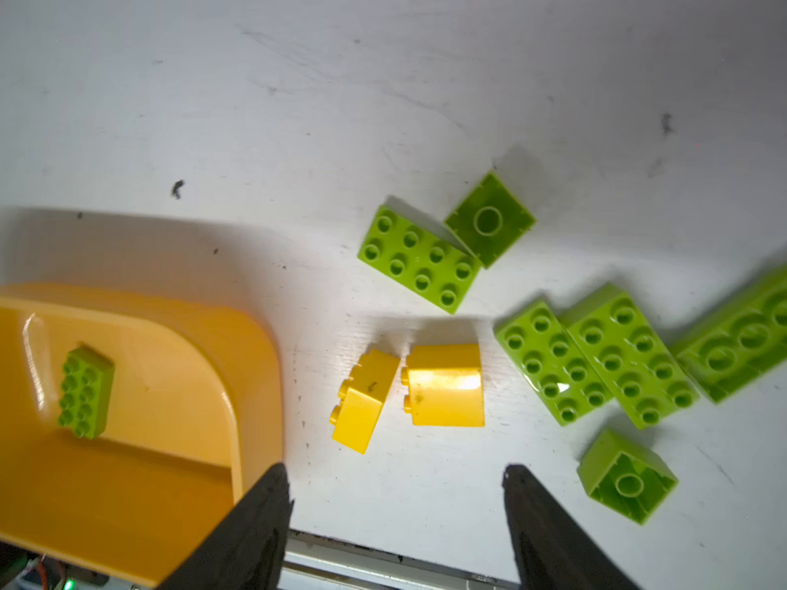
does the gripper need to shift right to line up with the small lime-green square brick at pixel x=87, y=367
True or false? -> False.
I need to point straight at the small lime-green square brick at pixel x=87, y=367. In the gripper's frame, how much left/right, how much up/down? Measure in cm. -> Left 22.4 centimeters and down 6.7 centimeters.
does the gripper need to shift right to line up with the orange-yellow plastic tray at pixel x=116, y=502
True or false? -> False.
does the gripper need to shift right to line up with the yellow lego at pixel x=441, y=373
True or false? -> True.
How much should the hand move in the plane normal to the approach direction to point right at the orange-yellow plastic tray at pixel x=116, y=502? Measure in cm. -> Left 19.2 centimeters and down 13.9 centimeters.
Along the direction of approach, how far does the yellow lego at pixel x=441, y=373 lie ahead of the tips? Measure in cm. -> 7.5 centimeters.
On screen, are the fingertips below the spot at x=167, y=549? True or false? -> False.
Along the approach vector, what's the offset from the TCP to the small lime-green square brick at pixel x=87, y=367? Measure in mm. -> 132 millimeters.
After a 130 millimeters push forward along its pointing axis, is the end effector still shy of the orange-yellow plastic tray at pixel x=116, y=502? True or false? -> False.
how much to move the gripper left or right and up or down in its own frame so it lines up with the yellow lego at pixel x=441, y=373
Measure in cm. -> Right 2.7 centimeters and down 2.4 centimeters.
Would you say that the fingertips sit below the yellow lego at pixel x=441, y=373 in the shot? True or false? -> True.
